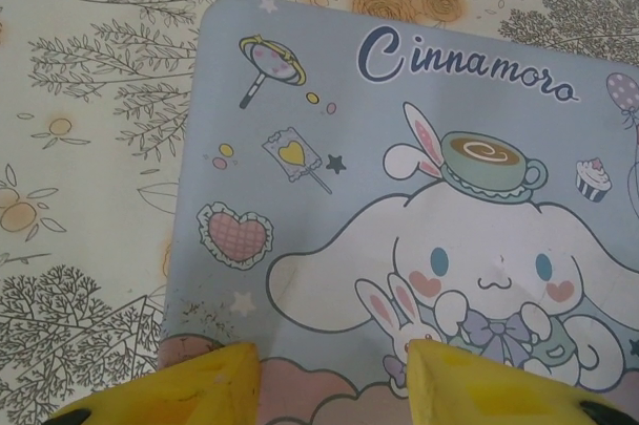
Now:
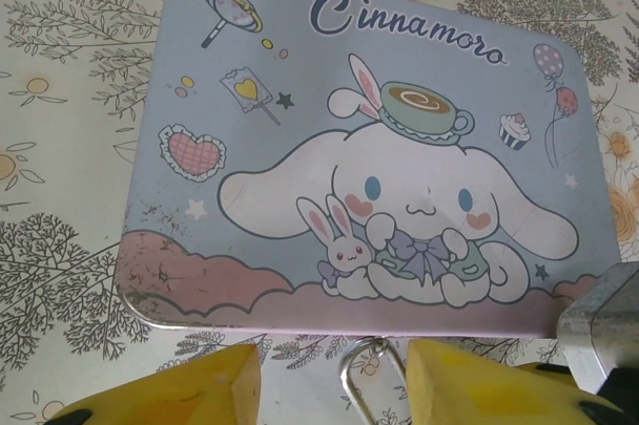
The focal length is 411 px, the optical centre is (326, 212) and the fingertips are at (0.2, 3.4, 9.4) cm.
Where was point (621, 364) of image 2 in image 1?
out of view
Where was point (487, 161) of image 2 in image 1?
[564, 217]
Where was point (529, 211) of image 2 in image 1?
[616, 274]
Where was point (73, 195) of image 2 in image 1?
[95, 245]
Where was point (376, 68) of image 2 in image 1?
[435, 117]
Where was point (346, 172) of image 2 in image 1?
[408, 245]
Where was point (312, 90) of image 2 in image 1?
[365, 149]
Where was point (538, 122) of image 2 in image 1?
[619, 166]
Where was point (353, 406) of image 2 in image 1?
out of view
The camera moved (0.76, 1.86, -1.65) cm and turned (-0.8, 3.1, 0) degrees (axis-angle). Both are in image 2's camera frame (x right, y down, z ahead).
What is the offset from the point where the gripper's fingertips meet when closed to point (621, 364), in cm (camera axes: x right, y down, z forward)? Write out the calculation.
Same point in image 1: out of view, so can't triangulate
Depth ≈ 8.9 cm
Right of the camera = (x - centre x) · depth / focal length = (621 - 326) · 8.9 / 411 = 6.4 cm
Down from the camera = (y - centre y) · depth / focal length = (364 - 212) · 8.9 / 411 = 3.3 cm
From the fingertips = (right, down, depth) - fingertips = (6.4, 3.3, 8.9) - (0.2, 3.4, 9.4) = (6.2, -0.1, -0.5) cm
Is that point where the fingertips would close? no
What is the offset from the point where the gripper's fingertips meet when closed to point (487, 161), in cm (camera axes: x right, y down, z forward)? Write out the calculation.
Same point in image 1: (564, 217)
Lens distortion: small
Without the rotation = (564, 217) rotated by (0.8, -3.1, 0) degrees = (535, 211)
Shift in y = 211 - 161 = 50 px
Pixels from centre = 211 - 212 = -1 px
Depth = (focal length · move down - pixels from centre · move ahead) / shift = (411 · 1.86 - (-1) · (-1.65)) / 50 = (764.46 - 1.65) / 50 = 762.81 / 50 = 15.3 cm
Right of the camera = (x - centre x) · depth / focal length = (487 - 326) · 15.3 / 411 = 6.0 cm
Down from the camera = (y - centre y) · depth / focal length = (161 - 212) · 15.3 / 411 = -1.9 cm
From the fingertips = (right, down, depth) - fingertips = (6.0, -1.9, 15.3) - (0.2, 3.4, 9.4) = (5.8, -5.3, 5.9) cm
Is that point where the fingertips would close? no
